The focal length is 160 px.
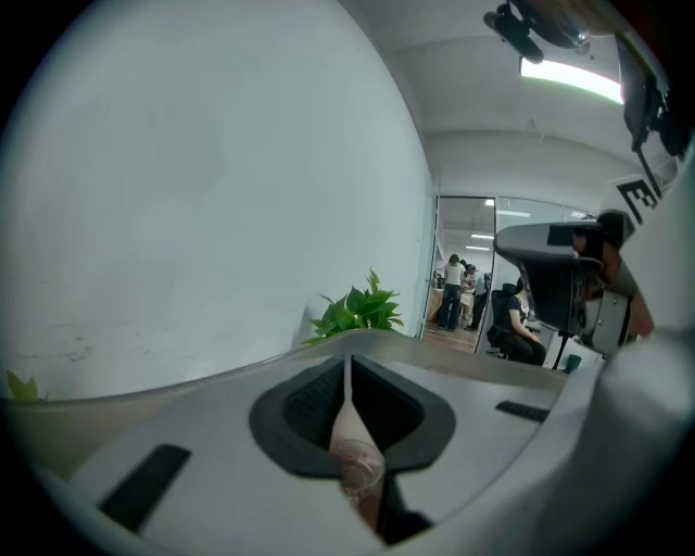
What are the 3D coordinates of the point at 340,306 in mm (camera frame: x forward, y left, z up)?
(397, 17, -71)

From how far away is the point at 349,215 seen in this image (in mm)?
550

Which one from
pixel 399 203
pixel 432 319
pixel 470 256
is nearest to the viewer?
pixel 399 203

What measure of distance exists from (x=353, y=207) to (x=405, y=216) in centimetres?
68.0

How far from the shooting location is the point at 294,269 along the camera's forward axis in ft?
1.320

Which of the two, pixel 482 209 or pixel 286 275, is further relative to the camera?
pixel 482 209

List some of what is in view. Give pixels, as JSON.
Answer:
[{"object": "cup", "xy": [359, 474]}]

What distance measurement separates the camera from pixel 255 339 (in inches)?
13.07

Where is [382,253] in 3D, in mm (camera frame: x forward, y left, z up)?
(832, -183, 127)

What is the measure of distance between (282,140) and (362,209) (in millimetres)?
380

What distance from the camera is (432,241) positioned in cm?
200.6

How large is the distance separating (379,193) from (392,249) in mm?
341

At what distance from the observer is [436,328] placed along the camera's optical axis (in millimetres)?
3105

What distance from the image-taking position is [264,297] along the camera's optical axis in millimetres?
343

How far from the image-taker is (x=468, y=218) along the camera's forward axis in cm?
219.5

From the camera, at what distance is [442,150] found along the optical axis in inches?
73.74

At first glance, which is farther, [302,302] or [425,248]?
[425,248]

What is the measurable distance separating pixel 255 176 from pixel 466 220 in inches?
116.70
